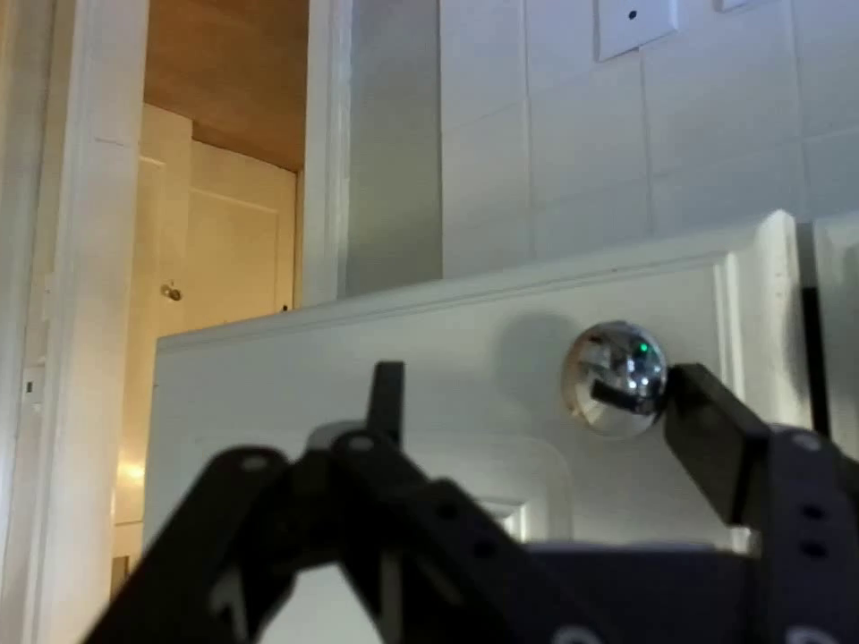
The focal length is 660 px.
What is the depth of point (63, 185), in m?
1.47
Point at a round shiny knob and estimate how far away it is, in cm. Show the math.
Position in the image: (614, 381)
Edges: (604, 434), (625, 322)
Span in the image = sqrt((625 - 604)**2 + (434 - 322)**2) = 114 px
True span ~ 3.0 cm
Depth = focal length * true span / span in the image = 660 * 3.0 / 114 = 17.4 cm
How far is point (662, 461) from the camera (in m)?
0.17
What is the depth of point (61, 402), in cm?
137.8
